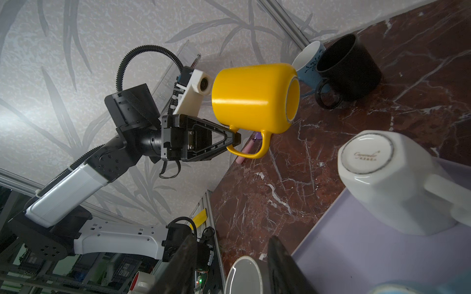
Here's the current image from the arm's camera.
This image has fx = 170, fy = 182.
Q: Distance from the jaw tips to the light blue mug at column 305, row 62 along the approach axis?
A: Still 38.6 cm.
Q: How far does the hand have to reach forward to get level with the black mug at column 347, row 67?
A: 27.7 cm forward.
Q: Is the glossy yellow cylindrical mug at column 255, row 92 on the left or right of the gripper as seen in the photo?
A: Hmm, right.
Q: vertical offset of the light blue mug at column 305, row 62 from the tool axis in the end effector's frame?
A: The up/down offset of the light blue mug at column 305, row 62 from the tool axis, in gripper coordinates, is 8.0 cm up.
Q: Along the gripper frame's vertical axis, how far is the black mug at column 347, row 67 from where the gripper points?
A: For the arm to point straight at the black mug at column 347, row 67, its up/down shift in the end effector's frame is 7.4 cm up.
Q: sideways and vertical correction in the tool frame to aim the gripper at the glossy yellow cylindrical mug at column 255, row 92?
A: To center the glossy yellow cylindrical mug at column 255, row 92 on the tool axis, the gripper moves 3.3 cm right and 5.6 cm up.
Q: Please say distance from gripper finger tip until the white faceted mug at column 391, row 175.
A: Around 15.7 cm to the white faceted mug at column 391, row 175.
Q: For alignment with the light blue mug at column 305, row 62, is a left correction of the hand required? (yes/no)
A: no
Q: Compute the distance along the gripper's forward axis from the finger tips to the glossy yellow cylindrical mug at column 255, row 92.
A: Roughly 13.2 cm ahead of the tips.
